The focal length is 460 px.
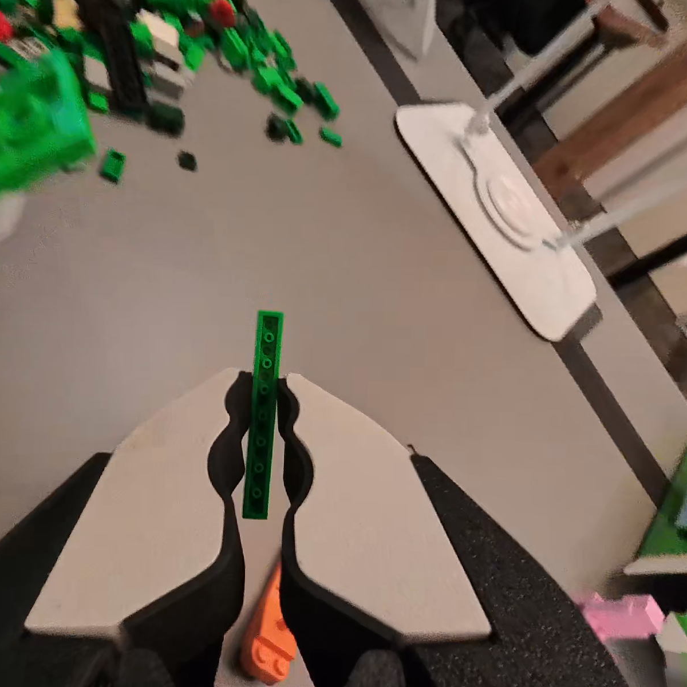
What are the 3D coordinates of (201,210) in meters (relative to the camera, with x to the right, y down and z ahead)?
(-0.073, -0.062, 0.232)

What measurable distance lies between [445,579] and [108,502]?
0.057m

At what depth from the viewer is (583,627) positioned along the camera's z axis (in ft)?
0.214

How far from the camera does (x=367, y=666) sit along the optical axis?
0.177ft

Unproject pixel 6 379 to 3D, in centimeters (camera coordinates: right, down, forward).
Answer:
(-11.4, 1.3, 13.7)

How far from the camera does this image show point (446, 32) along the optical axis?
2.405 metres

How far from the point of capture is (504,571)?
0.072 metres

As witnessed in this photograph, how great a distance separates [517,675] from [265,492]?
0.086 m

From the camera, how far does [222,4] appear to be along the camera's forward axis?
0.990ft

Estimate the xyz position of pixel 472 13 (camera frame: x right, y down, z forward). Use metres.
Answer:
(0.348, -0.962, 1.666)

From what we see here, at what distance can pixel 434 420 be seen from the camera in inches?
10.63

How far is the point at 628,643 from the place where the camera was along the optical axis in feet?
0.940

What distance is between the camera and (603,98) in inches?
131.61

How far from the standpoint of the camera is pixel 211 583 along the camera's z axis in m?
0.062
